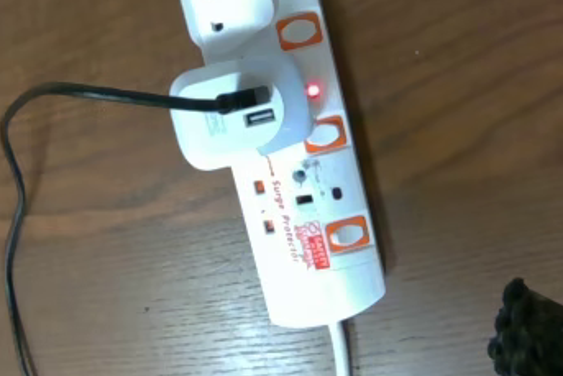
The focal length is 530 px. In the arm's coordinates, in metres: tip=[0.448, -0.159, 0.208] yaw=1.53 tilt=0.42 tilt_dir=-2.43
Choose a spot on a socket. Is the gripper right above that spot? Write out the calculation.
Socket: at (306, 199)
Going straight down, the gripper lands at: (319, 174)
Gap right in the picture ≈ -0.006 m
Gap up in the picture ≈ -0.013 m
Picture right, in the arm's axes = (cos(yaw), sin(yaw)) = (cos(1.53), sin(1.53)) = (0.041, 0.999)
Picture up, in the arm's axes = (-sin(yaw), cos(yaw)) = (-0.999, 0.041)
Move = gap right * picture right + gap up * picture up = -0.006 * (0.041, 0.999) + (-0.013) * (-0.999, 0.041) = (0.013, -0.007) m
Target = tip + move = (0.448, -0.159) + (0.013, -0.007) = (0.461, -0.166) m
Length of the move = sqrt(0.013^2 + (-0.007)^2) = 0.015 m
Lined up (within 0.02 m)? 0.015 < 0.02, so yes
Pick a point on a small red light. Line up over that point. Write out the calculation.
Small red light: at (317, 91)
Going straight down, the gripper lands at: (319, 174)
Gap right in the picture ≈ -0.003 m
Gap up in the picture ≈ 0.043 m
Picture right, in the arm's axes = (cos(yaw), sin(yaw)) = (cos(1.53), sin(1.53)) = (0.041, 0.999)
Picture up, in the arm's axes = (-sin(yaw), cos(yaw)) = (-0.999, 0.041)
Move = gap right * picture right + gap up * picture up = -0.003 * (0.041, 0.999) + 0.043 * (-0.999, 0.041) = (-0.043, -0.001) m
Target = tip + move = (0.448, -0.159) + (-0.043, -0.001) = (0.405, -0.160) m
Length of the move = sqrt((-0.043)^2 + (-0.001)^2) = 0.043 m
Lined up before moving (within 0.02 m)? 0.043 >= 0.02, so no
